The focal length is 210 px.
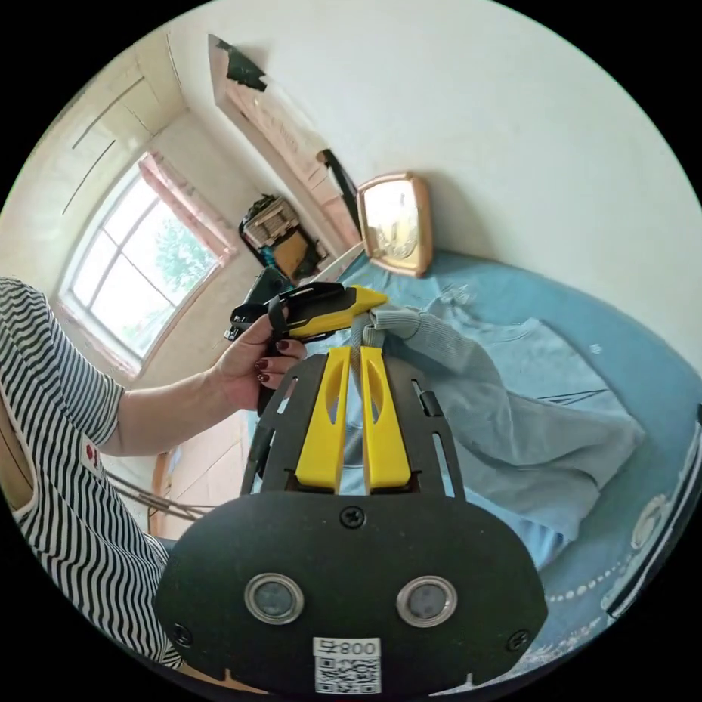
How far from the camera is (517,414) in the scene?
0.36 meters

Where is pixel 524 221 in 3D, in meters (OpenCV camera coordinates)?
(0.518, -0.394, 0.434)

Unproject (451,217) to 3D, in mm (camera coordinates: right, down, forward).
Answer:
(392, -528, 686)

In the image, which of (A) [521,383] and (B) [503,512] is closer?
(B) [503,512]

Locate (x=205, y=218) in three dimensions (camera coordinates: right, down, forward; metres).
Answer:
(-2.227, -2.027, 2.421)

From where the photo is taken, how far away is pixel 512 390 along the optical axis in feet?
1.32

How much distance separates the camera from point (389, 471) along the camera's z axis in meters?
0.06

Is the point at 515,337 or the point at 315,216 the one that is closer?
the point at 515,337

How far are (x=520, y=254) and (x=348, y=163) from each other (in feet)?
3.17

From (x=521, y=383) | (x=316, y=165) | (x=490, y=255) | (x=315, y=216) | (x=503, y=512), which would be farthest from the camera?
(x=315, y=216)

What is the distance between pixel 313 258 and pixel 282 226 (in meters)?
0.59

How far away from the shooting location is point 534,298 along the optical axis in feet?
1.61

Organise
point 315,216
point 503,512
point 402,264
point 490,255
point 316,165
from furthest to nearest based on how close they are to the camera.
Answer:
point 315,216 → point 316,165 → point 402,264 → point 490,255 → point 503,512

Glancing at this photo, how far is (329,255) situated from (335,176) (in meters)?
1.43

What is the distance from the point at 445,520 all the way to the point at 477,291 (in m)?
0.77

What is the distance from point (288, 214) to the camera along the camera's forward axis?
2.21 metres

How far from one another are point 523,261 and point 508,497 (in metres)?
0.70

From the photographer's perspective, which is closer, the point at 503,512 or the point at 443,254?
the point at 503,512

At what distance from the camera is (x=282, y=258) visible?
2544 millimetres

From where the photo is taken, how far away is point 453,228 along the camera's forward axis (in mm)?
722

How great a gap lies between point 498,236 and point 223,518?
87.7 cm

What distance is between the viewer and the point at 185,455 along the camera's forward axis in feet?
8.07

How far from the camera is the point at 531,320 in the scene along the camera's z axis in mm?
453
